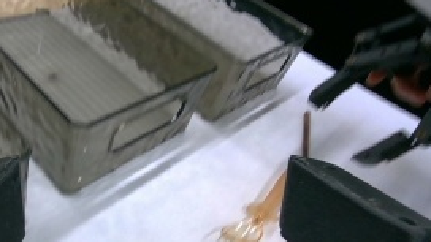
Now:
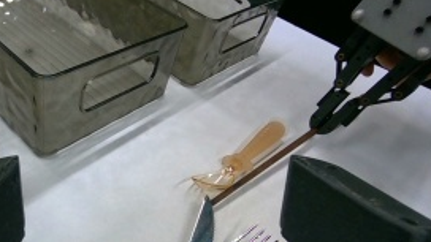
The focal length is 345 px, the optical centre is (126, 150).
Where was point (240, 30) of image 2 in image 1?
[265, 69]
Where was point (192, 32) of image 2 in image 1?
[219, 70]
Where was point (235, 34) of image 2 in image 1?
[260, 72]
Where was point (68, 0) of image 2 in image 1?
[93, 24]
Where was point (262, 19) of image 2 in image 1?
[286, 57]
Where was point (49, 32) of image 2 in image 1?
[73, 56]
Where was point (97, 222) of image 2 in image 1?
out of view
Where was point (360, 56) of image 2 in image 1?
moved
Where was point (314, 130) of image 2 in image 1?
hidden
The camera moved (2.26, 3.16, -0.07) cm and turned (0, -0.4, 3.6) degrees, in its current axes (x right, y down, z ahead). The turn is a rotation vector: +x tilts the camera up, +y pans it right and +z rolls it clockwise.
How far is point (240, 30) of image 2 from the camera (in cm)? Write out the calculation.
Same point in image 1: (265, 69)
Lens distortion: small
Corrected for the turn = (265, 69) rotated by (0, 0.4, -3.6) degrees = (262, 60)
Shift in y = 60 - 30 = 30 px
Pixels from centre = 60 - 150 = -90 px
Depth = (focal length * move down - pixels from centre * move ahead) / shift = (345 * 3.16 - (-90) * (-0.07)) / 30 = (1090.2 - 6.3) / 30 = 1083.9 / 30 = 36.1 cm
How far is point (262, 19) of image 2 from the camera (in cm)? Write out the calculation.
Same point in image 1: (286, 57)
Lens distortion: small
Corrected for the turn = (286, 57) rotated by (0, 0.4, -3.6) degrees = (283, 47)
Shift in y = 47 - 19 = 28 px
Pixels from centre = 47 - 150 = -103 px
Depth = (focal length * move down - pixels from centre * move ahead) / shift = (345 * 3.16 - (-103) * (-0.07)) / 28 = (1090.2 - 7.21) / 28 = 1082.99 / 28 = 38.7 cm
